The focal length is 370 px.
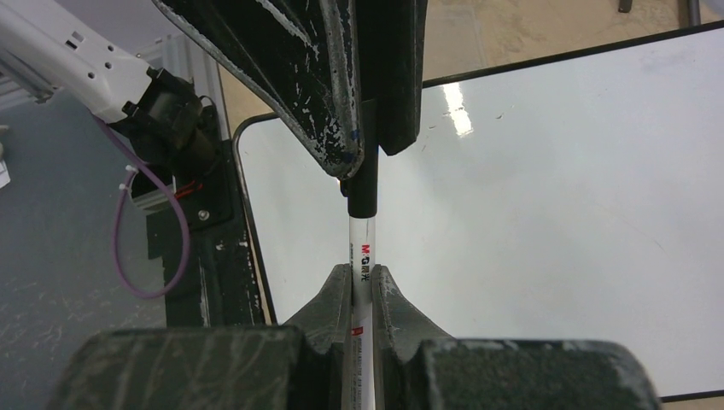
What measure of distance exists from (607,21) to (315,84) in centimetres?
61.1

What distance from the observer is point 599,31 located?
1.726 feet

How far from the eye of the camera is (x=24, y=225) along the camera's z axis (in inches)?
20.32

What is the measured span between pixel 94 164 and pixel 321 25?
23.65 inches

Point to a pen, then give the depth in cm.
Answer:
(362, 248), 13.7 cm

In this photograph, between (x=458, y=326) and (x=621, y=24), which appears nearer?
(x=458, y=326)

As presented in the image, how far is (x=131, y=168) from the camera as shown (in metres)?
0.52

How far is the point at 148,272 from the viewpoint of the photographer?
0.46 metres

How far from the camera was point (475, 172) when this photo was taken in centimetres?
29.7

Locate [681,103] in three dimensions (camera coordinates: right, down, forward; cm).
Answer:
(23.8, -8.1, 27.8)

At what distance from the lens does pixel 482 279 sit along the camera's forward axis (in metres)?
0.31

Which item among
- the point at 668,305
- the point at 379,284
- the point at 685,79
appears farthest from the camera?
the point at 668,305

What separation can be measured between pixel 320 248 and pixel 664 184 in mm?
279

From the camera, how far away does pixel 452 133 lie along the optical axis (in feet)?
0.96

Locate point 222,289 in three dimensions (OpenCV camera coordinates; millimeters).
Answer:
(-173, 93, 437)

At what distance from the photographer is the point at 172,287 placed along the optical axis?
0.44 metres

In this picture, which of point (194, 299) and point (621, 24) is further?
point (621, 24)

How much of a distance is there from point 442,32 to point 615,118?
35.7cm
